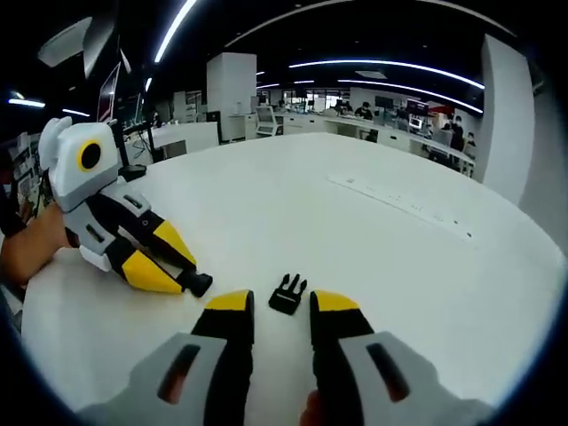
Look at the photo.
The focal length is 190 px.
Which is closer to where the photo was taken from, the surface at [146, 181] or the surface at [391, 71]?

The surface at [146, 181].

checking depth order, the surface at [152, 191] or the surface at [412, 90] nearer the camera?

Closer: the surface at [152, 191]

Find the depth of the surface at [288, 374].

The depth is 77 mm.

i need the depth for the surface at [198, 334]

Roughly 60 mm.

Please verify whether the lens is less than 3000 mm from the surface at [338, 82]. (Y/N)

N

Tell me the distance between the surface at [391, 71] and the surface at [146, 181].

5180 mm or so.

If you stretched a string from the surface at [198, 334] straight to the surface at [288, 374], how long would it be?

About 59 mm apart.

